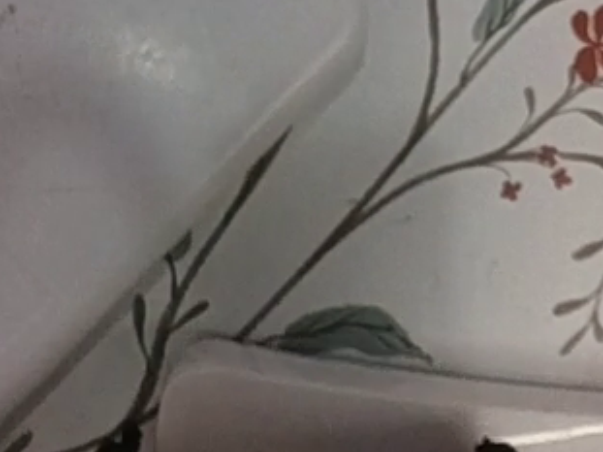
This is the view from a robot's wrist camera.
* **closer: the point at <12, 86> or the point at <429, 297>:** the point at <12, 86>
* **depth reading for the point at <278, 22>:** 3.6 in
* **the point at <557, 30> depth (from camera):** 4.4 in
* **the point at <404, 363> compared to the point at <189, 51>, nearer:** the point at <189, 51>
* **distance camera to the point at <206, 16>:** 3.5 in
